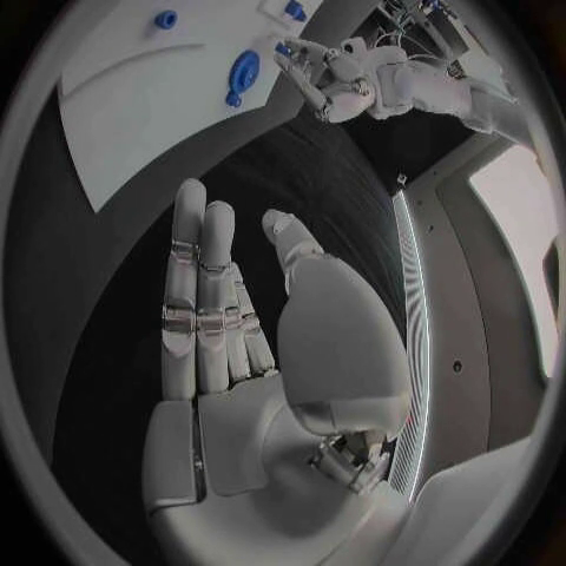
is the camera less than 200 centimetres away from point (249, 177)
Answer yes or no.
yes

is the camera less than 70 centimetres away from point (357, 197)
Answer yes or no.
no

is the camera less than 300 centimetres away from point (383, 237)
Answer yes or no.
yes

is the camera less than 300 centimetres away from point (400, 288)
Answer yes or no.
yes

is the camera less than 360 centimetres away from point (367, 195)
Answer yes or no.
yes

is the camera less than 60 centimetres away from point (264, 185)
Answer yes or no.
no

